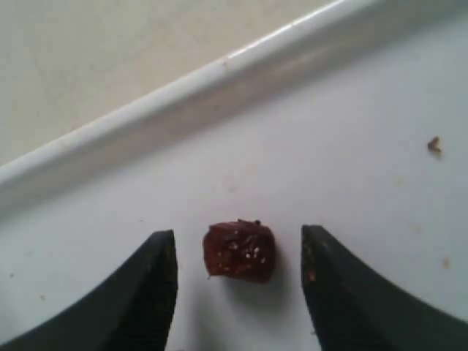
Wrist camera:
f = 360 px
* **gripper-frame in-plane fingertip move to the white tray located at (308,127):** right by 25 mm / up by 38 mm
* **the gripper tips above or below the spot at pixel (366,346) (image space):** above
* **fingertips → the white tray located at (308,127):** 50 mm
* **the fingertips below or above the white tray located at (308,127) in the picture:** below
